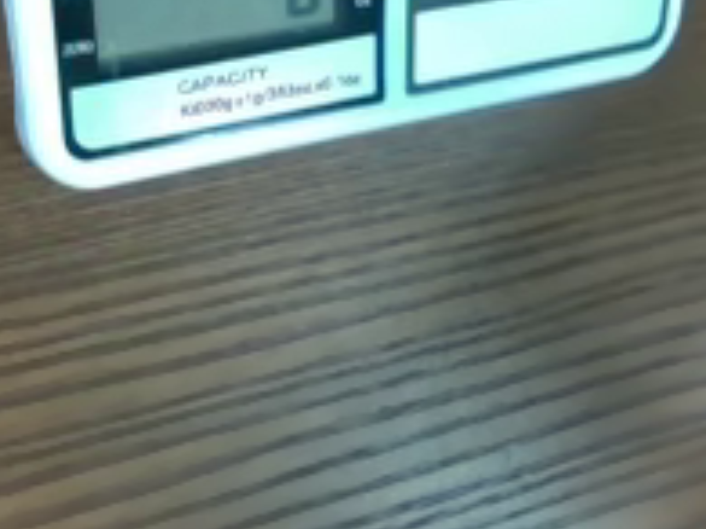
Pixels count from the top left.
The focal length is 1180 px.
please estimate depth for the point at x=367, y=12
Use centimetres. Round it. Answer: 23
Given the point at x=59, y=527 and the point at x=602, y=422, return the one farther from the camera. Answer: point at x=602, y=422
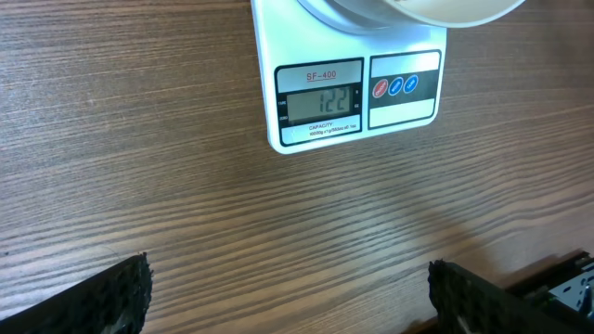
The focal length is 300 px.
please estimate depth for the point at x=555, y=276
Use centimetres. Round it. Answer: 41
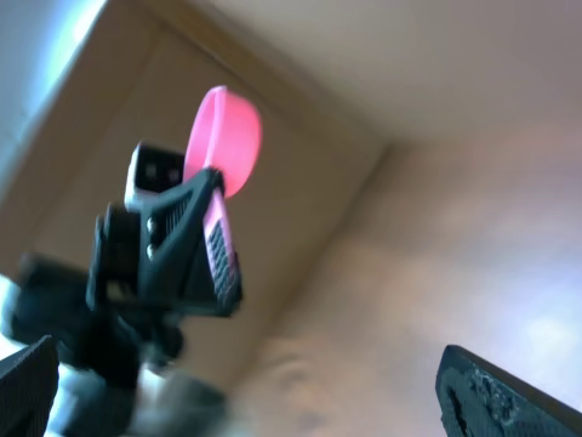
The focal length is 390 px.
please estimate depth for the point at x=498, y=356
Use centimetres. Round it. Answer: 54
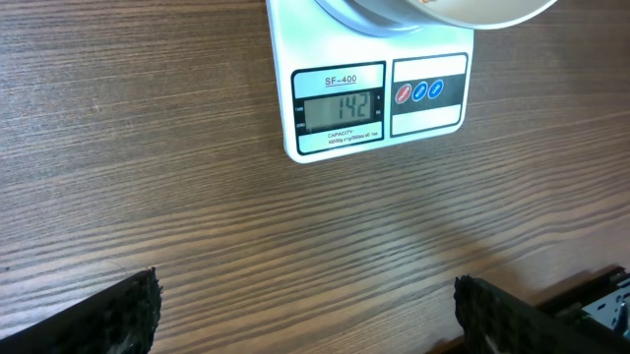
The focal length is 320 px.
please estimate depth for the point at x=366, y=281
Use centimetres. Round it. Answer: 28
